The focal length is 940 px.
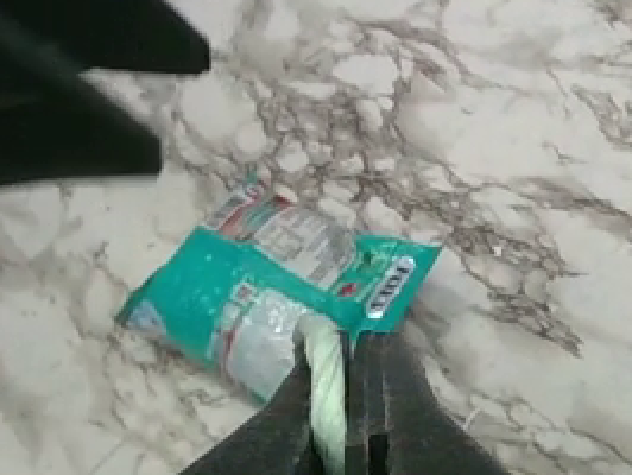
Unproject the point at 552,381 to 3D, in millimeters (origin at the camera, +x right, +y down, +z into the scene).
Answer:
(134, 81, 522)

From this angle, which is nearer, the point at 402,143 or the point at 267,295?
the point at 267,295

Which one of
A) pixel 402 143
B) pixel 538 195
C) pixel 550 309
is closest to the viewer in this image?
pixel 550 309

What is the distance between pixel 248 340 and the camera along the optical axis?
0.546 m

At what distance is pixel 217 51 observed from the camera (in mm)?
775

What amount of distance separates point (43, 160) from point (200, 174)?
1.415 ft

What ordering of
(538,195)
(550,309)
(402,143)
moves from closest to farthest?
(550,309) → (538,195) → (402,143)

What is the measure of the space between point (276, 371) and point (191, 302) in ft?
0.239

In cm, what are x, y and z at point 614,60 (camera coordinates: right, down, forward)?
(21.6, -12.8, 66.1)

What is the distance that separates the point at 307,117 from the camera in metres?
0.701

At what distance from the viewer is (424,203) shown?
0.623 metres

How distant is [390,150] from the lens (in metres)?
0.660

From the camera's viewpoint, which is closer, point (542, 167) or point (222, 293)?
point (222, 293)

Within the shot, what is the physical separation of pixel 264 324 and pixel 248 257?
0.049 meters

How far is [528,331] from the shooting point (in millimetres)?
545

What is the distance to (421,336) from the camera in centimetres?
56.1

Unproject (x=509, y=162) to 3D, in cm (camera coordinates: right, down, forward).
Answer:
(13.2, -5.1, 62.7)

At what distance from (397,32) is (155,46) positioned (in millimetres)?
440

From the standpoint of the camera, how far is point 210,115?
28.71 inches

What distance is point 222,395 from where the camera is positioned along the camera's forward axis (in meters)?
0.572

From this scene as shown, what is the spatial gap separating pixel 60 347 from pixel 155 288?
0.292ft

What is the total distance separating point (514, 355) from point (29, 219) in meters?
0.375
